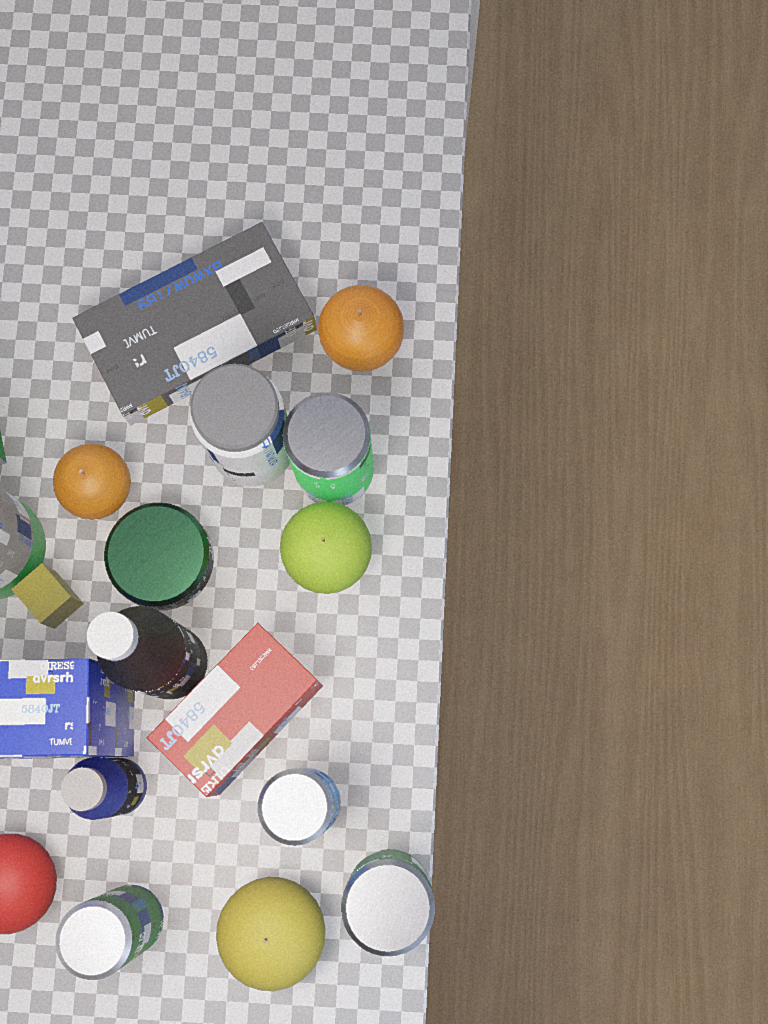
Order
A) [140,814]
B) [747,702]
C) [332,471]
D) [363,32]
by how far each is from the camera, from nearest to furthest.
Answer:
[332,471] < [140,814] < [363,32] < [747,702]

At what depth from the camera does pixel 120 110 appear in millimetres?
1177

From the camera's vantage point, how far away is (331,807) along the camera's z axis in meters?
0.934

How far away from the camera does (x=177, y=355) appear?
43.14 inches

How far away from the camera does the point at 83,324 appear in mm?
1102

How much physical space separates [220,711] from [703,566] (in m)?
0.920

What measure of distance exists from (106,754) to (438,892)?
0.806 metres

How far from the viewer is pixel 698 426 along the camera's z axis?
1.776 meters

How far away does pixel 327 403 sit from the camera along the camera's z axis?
3.274ft

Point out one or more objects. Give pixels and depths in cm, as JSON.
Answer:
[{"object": "box", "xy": [63, 711], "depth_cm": 91.6}, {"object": "can", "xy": [159, 556], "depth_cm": 106.6}]

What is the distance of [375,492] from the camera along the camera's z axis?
1.109 meters

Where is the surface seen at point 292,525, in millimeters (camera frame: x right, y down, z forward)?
(-72, 11, 1048)

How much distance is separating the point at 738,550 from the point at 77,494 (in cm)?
98.9

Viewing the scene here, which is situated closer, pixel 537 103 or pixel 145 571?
pixel 145 571

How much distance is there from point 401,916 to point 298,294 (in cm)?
50.2

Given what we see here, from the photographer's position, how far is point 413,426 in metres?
1.120

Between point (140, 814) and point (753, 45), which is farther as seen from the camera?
point (753, 45)

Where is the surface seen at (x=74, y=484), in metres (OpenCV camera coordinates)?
(-0.246, -0.022, 1.057)
